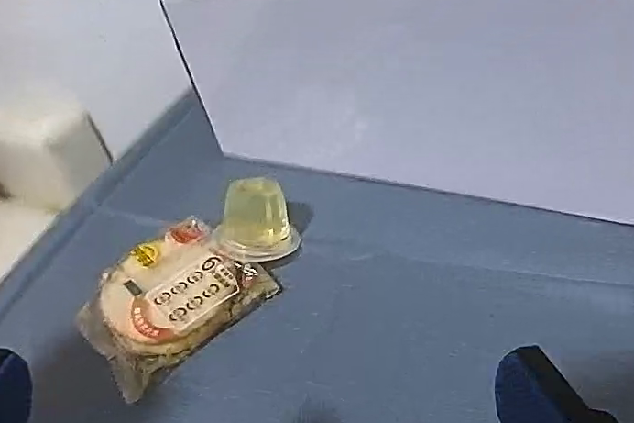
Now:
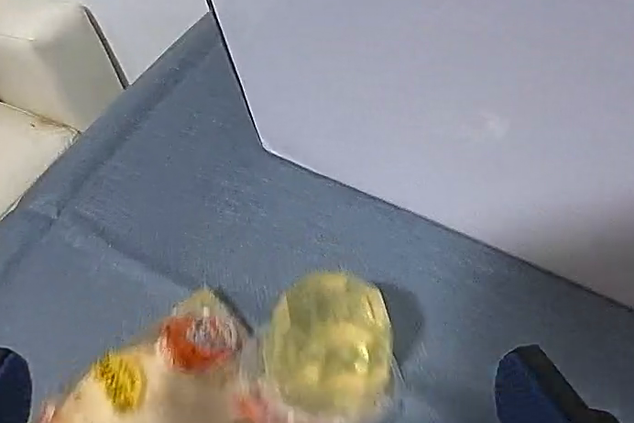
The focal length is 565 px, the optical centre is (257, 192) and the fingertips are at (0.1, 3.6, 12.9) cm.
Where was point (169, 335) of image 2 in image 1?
[172, 232]
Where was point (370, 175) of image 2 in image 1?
[284, 152]
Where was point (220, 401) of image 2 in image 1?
[201, 251]
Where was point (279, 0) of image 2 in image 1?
[235, 66]
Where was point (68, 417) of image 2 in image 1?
[115, 277]
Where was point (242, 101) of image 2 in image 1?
[211, 132]
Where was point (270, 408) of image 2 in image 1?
[227, 249]
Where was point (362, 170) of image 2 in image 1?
[279, 150]
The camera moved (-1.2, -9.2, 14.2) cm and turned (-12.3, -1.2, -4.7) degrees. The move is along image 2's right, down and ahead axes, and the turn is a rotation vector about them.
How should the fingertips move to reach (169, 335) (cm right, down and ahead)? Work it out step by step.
Same point in image 1: (172, 232)
Lens distortion: small
Without the rotation = (172, 232) rotated by (12.3, 1.2, 4.7) degrees = (185, 104)
Parallax in y = 104 - 335 = -231 px
Pixels from centre = 104 - 192 = -88 px
Depth = (focal length * move down - pixels from centre * move ahead) / parallax = (565 * (-9.2) - (-88) * 14.2) / (-231) = (-5198 - (-1249.6)) / (-231) = -3948.4 / (-231) = 17.1 cm
Right of the camera ~ -2.7 cm
Down from the camera ~ 4.5 cm
From the fingertips = (right, down, depth) - fingertips = (-2.7, 4.5, 17.1) - (0.1, 3.6, 12.9) = (-2.8, 0.9, 4.2) cm
Between the fingers? no
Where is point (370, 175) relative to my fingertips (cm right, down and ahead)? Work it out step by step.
Same point in image 1: (284, 152)
Lens distortion: small
Without the rotation = (284, 152) rotated by (12.3, 1.2, 4.7) degrees = (306, 29)
Parallax in y = 29 - 175 = -146 px
Pixels from centre = 29 - 192 = -163 px
Depth = (focal length * move down - pixels from centre * move ahead) / parallax = (565 * (-9.2) - (-163) * 14.2) / (-146) = (-5198 - (-2314.6)) / (-146) = -2883.4 / (-146) = 19.7 cm
Right of the camera = (x - centre x) * depth / focal length = (370 - 257) * 19.7 / 565 = 3.9 cm
Down from the camera = (y - centre y) * depth / focal length = (175 - 192) * 19.7 / 565 = -0.6 cm
From the fingertips = (right, down, depth) - fingertips = (3.9, -0.6, 19.7) - (0.1, 3.6, 12.9) = (3.8, -4.2, 6.8) cm
Between the fingers? no
